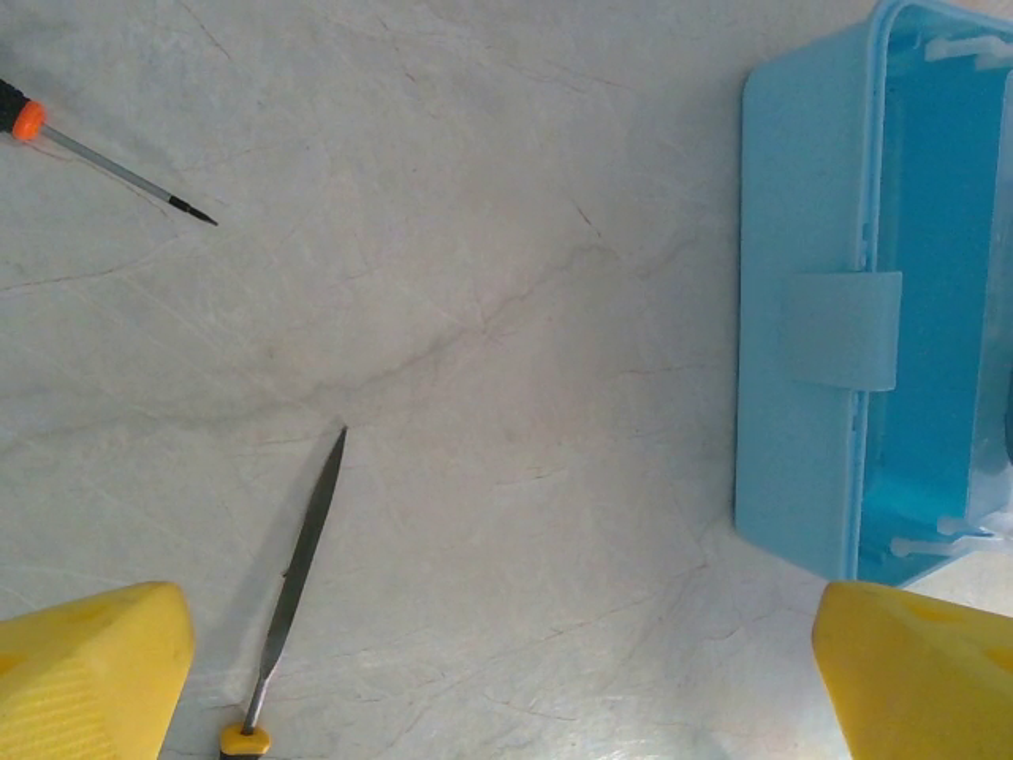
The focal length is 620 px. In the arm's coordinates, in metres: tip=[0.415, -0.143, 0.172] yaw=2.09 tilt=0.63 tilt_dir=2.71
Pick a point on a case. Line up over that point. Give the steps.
Case: pixel (808, 396)
Going straight down, the gripper lands at: (285, 444)
Error right in the picture ~ 0.224 m
Error up in the picture ~ 0.007 m
Picture right, in the arm's axes = (cos(yaw), sin(yaw)) = (cos(2.09), sin(2.09)) = (-0.496, 0.868)
Picture up, in the arm's axes = (-sin(yaw), cos(yaw)) = (-0.868, -0.496)
Move = error right * picture right + error up * picture up = 0.224 * (-0.496, 0.868) + 0.007 * (-0.868, -0.496) = (-0.117, 0.191) m
New position = tip + move = (0.415, -0.143) + (-0.117, 0.191) = (0.298, 0.048) m
Length of the move = sqrt((-0.117)**2 + 0.191**2) = 0.224 m
Lined up to begin with (within 0.02 m)? 0.224 >= 0.02, so no
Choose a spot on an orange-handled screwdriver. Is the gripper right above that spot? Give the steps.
Orange-handled screwdriver: pixel (103, 159)
Going straight down, the gripper lands at: (285, 444)
Error right in the picture ~ -0.050 m
Error up in the picture ~ 0.092 m
Picture right, in the arm's axes = (cos(yaw), sin(yaw)) = (cos(2.09), sin(2.09)) = (-0.496, 0.868)
Picture up, in the arm's axes = (-sin(yaw), cos(yaw)) = (-0.868, -0.496)
Move = error right * picture right + error up * picture up = -0.050 * (-0.496, 0.868) + 0.092 * (-0.868, -0.496) = (-0.055, -0.089) m
New position = tip + move = (0.415, -0.143) + (-0.055, -0.089) = (0.360, -0.232) m
Length of the move = sqrt((-0.055)**2 + (-0.089)**2) = 0.105 m
Lined up (within 0.02 m)? 0.105 >= 0.02, so no
